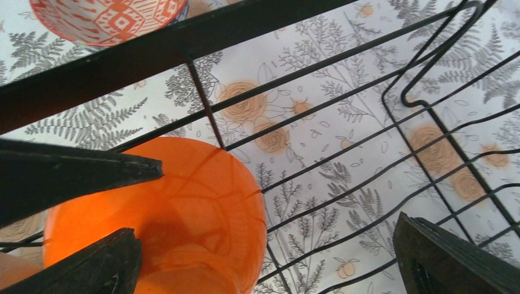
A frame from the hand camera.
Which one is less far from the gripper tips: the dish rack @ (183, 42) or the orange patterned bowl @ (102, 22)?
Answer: dish rack
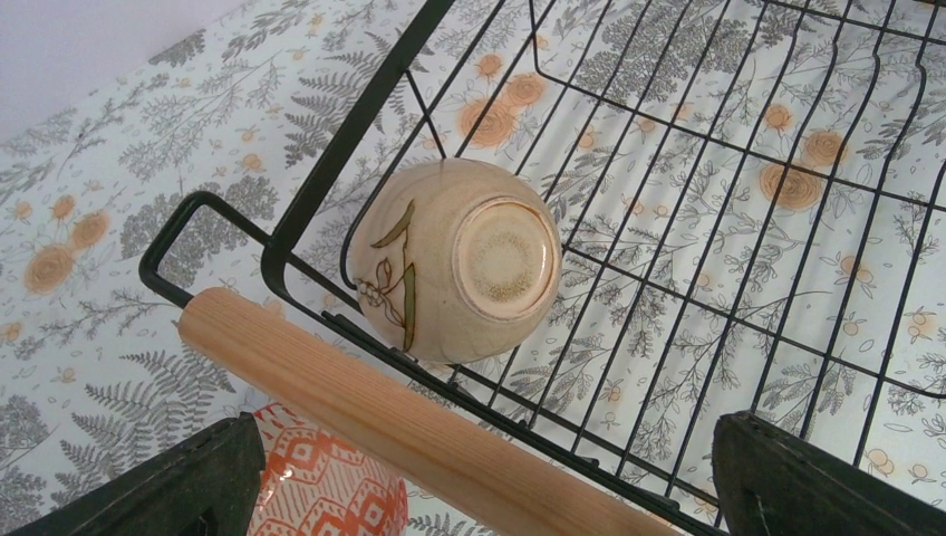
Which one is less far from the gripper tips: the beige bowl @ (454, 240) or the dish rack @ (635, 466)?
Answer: beige bowl
